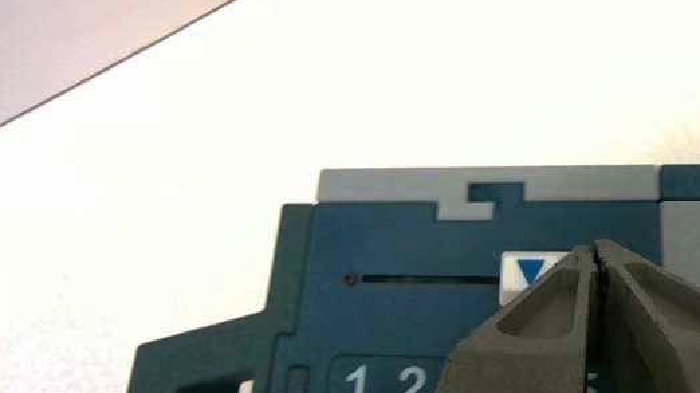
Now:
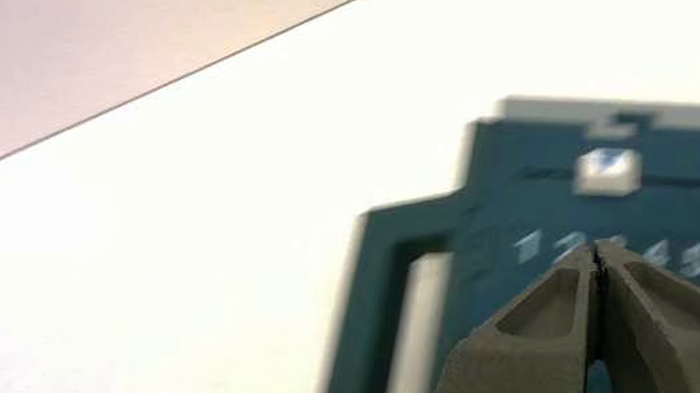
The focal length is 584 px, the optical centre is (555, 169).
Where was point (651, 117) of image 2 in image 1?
[518, 186]
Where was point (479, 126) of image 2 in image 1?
[290, 214]
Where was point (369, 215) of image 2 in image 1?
[142, 350]
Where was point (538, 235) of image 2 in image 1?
[371, 369]
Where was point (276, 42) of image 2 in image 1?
[101, 82]
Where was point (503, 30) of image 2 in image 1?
[374, 50]
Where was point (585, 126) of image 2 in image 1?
[431, 206]
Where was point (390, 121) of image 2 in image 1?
[240, 175]
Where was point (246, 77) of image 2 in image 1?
[63, 129]
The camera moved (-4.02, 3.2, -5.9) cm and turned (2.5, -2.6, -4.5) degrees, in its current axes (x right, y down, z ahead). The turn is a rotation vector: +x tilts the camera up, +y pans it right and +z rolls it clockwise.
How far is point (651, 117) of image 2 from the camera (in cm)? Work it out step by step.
Same point in image 1: (518, 186)
Lens distortion: small
Corrected for the turn = (518, 186) rotated by (-2.5, 2.6, 4.5) degrees = (542, 210)
Disparity in x = 542 - 651 = -109 px
Pixels from centre = 542 - 555 = -13 px
Depth = (focal length · move right - pixels from centre · move ahead) / disparity = (584 · (-4.02) - (-13) · (-5.9)) / (-109) = (-2347.68 - 76.7) / (-109) = -2424.38 / (-109) = 22.2 cm
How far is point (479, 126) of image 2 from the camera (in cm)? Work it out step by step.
Same point in image 1: (290, 214)
Lens distortion: small
Corrected for the turn = (290, 214) rotated by (-2.5, 2.6, 4.5) degrees = (317, 219)
Disparity in x = 317 - 479 = -162 px
Pixels from centre = 317 - 555 = -238 px
Depth = (focal length · move right - pixels from centre · move ahead) / disparity = (584 · (-4.02) - (-238) · (-5.9)) / (-162) = (-2347.68 - 1404.2) / (-162) = -3751.88 / (-162) = 23.2 cm
